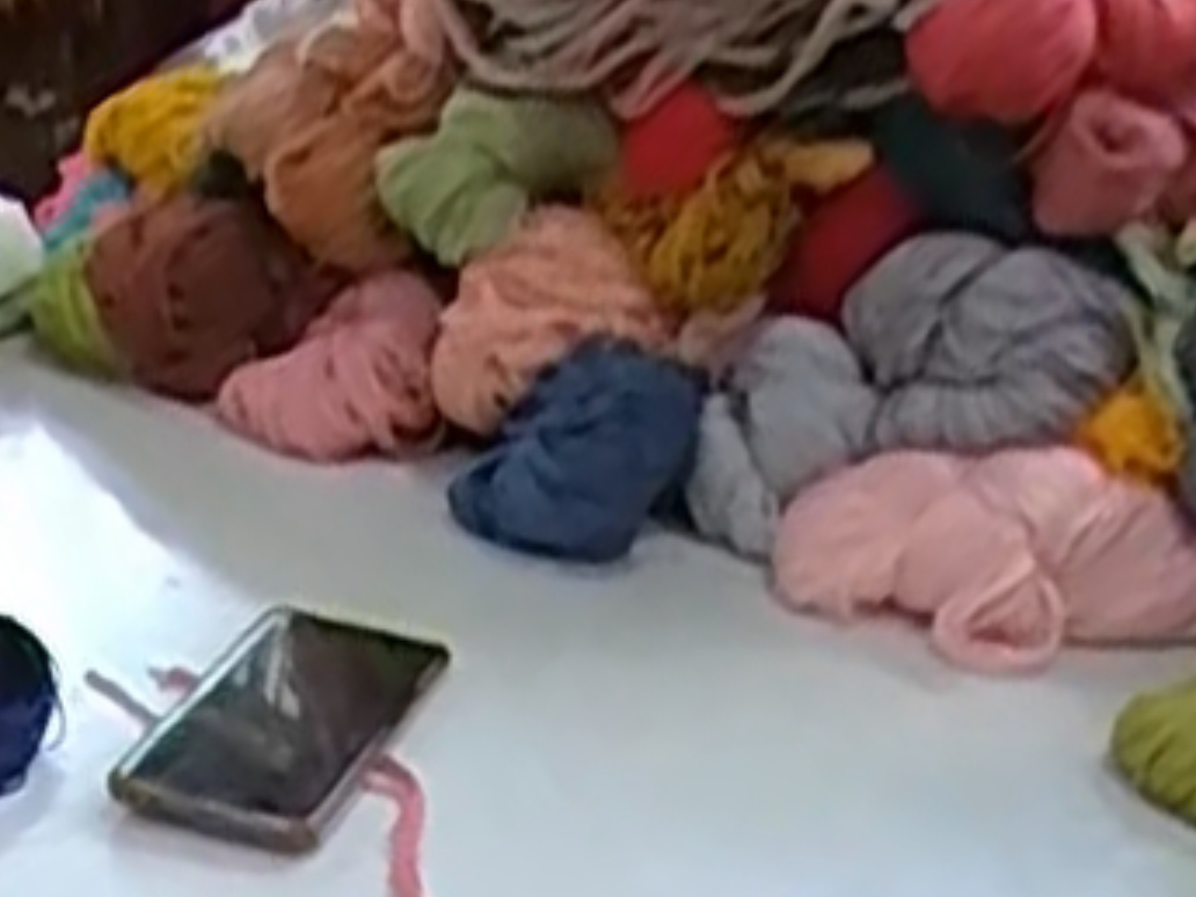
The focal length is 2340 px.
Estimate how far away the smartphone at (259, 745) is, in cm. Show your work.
Opposite edges: (109, 789), (448, 649)
True span parallel to the image plane: about 13.0 cm
Span in pixels = sqrt((448 - 109)^2 + (789 - 649)^2) = 367 px
Depth = focal length * true span / span in pixels = 2340 * 13.0 / 367 = 82.9 cm
